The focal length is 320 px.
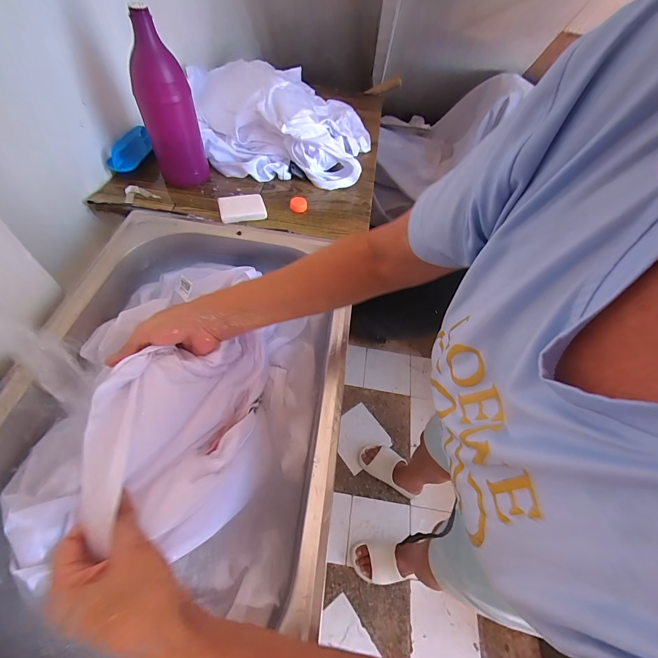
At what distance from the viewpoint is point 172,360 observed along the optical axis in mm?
352

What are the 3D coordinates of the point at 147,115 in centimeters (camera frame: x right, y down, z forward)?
(-29.4, -34.7, 52.0)

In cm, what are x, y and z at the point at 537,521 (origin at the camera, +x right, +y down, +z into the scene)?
(11.6, 10.7, 17.8)

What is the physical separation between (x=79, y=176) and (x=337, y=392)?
25.10 inches

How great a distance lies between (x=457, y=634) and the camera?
3.016 ft

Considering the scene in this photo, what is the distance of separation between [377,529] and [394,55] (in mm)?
1585

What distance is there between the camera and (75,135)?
0.564 meters

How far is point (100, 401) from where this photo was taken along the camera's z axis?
11.96 inches

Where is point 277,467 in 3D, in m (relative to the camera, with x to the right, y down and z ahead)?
(-0.068, 0.183, 0.423)

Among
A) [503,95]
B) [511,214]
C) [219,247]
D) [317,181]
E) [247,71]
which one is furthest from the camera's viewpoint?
[503,95]

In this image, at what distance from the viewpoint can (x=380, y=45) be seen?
1.013 metres

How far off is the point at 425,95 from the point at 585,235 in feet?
4.914

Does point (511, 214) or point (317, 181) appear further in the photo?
point (317, 181)

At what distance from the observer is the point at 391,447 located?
119.1 cm

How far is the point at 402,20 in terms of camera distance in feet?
3.175

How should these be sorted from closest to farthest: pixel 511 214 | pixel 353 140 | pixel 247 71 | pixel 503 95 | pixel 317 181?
1. pixel 511 214
2. pixel 317 181
3. pixel 353 140
4. pixel 247 71
5. pixel 503 95

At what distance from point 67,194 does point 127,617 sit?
716 mm

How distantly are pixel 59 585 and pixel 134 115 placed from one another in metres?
0.810

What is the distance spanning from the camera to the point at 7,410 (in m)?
0.364

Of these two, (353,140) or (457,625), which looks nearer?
(353,140)

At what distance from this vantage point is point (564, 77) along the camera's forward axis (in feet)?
0.558

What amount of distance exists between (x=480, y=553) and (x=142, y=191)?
713 mm
